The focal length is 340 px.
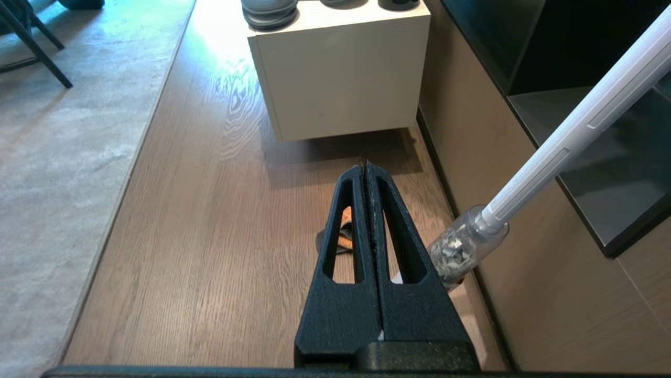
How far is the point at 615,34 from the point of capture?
47.3cm

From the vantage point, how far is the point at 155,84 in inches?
51.17

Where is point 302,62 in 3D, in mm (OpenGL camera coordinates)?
(-69, 273, -727)

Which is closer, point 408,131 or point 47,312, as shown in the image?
point 47,312

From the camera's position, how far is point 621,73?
0.29m

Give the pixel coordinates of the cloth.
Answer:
(344, 231)

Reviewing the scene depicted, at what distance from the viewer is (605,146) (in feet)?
1.44

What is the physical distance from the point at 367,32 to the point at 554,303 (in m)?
0.59

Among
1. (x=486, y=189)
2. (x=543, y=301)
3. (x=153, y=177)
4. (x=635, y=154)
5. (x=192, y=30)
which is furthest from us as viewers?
(x=192, y=30)

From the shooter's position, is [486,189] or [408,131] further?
[408,131]

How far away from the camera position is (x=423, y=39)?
28.12 inches

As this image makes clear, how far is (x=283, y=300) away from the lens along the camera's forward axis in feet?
2.44

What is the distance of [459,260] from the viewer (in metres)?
0.48

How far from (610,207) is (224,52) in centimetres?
144.0

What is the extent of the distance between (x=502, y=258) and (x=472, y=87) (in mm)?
332

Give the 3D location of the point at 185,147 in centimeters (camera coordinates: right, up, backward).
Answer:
(-47.4, 13.2, -107.3)

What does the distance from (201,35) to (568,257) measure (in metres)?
1.62

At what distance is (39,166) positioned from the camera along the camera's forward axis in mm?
1056
